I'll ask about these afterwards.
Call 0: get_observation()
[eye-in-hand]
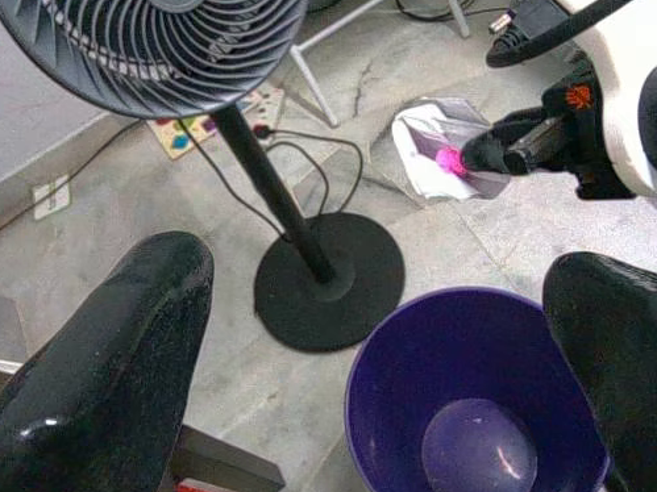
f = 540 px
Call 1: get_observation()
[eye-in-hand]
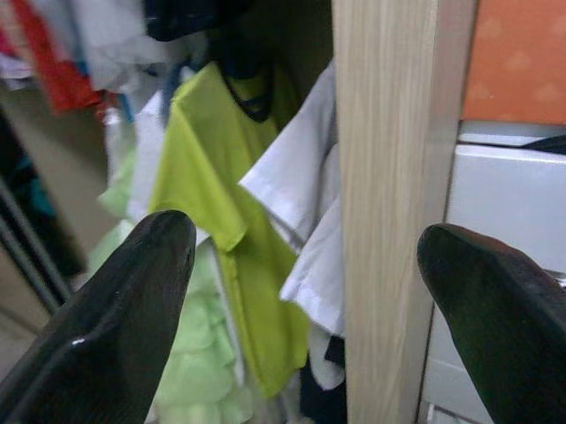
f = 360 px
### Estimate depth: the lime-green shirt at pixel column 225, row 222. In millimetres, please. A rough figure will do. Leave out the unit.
388

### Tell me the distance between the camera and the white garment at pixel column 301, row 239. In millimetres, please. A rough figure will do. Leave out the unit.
371

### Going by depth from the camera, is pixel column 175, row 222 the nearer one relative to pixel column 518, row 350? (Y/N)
N

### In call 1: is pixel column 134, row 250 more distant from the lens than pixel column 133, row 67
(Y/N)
N

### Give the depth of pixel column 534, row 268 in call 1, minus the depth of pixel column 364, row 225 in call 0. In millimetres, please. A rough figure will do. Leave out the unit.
-964

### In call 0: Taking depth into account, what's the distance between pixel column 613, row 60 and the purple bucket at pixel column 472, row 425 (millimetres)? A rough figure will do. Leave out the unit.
716

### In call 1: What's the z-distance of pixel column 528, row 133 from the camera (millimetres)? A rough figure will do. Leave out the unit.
401

